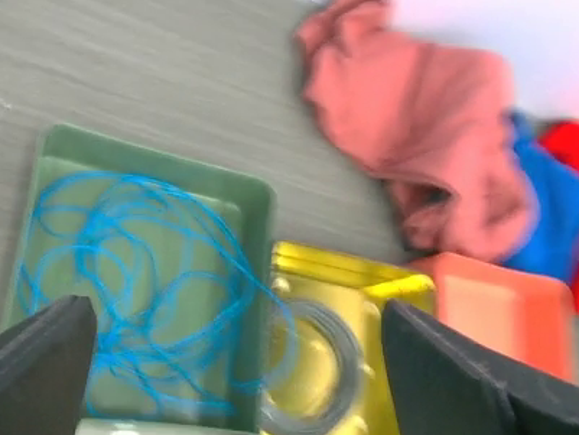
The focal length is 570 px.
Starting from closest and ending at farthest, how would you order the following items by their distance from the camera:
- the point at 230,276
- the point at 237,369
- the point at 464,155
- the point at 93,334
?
the point at 93,334 < the point at 237,369 < the point at 230,276 < the point at 464,155

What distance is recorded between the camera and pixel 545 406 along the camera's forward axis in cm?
7.7

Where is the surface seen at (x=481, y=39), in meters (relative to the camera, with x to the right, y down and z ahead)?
(0.210, -0.195, 0.646)

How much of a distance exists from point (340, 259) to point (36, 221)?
0.813 ft

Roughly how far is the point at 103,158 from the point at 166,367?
169mm

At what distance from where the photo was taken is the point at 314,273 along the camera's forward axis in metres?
0.521

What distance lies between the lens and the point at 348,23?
1.884 feet

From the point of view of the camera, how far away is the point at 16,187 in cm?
40.8

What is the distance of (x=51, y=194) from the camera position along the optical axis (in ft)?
1.370

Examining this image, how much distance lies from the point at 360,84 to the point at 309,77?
5.5 centimetres

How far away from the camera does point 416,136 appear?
564 millimetres

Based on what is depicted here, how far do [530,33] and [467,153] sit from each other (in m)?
0.200

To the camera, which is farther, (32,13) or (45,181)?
(32,13)

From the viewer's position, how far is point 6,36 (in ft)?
1.418

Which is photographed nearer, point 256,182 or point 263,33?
point 256,182

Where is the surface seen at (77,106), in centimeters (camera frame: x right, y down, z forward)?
(-17.1, -8.9, 44.8)

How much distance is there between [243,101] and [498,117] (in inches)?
10.23

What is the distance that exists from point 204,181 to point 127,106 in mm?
93

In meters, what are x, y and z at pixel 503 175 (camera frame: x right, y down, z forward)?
(0.221, -0.043, 0.606)

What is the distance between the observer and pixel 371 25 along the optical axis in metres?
0.597

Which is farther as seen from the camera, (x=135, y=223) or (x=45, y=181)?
(x=135, y=223)

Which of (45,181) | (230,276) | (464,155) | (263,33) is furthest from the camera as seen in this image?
(263,33)

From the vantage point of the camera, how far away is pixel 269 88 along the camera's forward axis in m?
0.556
